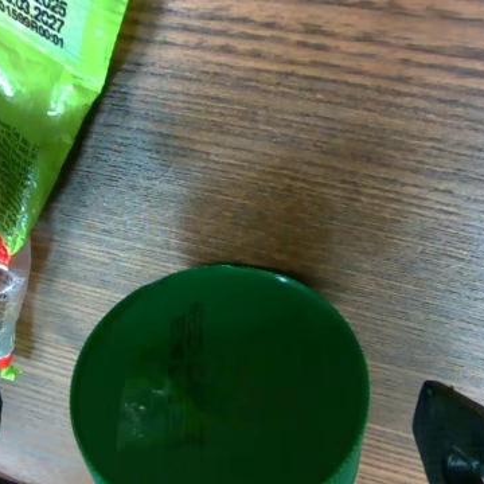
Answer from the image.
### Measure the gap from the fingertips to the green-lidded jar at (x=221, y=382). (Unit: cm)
0.5 centimeters.

